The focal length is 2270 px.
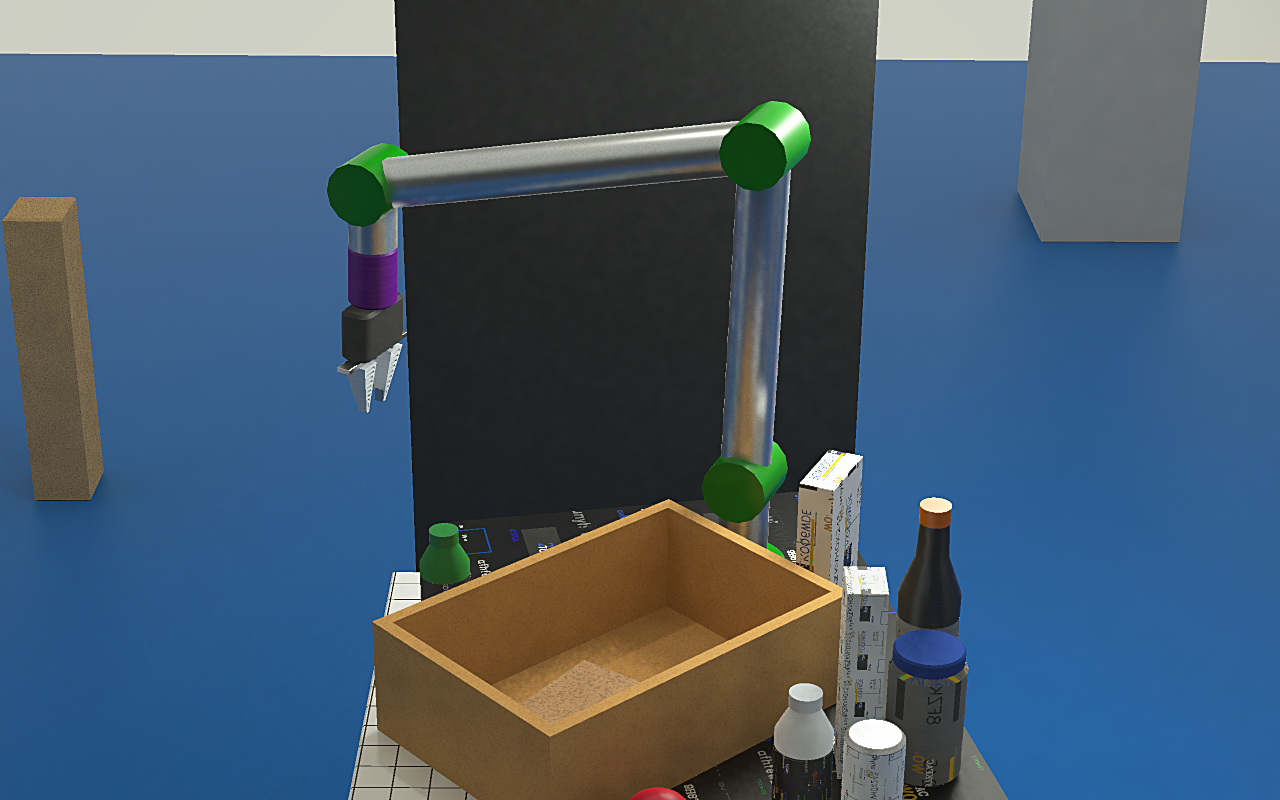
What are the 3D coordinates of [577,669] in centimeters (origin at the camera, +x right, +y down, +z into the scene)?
(-6.1, 26.5, 223.0)

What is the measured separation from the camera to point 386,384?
8.339 feet

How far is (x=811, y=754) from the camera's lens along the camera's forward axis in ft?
6.575

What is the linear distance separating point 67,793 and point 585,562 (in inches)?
51.85

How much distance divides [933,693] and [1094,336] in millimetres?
2890

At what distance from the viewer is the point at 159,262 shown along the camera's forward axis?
16.977 feet

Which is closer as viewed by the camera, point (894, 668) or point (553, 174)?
point (894, 668)

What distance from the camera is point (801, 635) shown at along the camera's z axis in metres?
2.162

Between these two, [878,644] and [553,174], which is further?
[553,174]

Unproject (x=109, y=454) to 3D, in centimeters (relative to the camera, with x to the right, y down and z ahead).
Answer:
(-100.0, 10.3, 428.0)

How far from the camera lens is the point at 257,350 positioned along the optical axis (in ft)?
15.509

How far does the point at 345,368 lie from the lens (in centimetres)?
246.2

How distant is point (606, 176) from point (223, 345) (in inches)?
102.46

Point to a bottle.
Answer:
(803,748)

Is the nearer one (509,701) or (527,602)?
(509,701)

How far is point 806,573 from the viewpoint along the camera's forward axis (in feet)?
7.307

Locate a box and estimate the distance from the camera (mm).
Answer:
[860,651], 2058 mm

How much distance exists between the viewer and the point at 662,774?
6.842 feet

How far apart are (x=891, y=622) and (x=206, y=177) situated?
3.676m
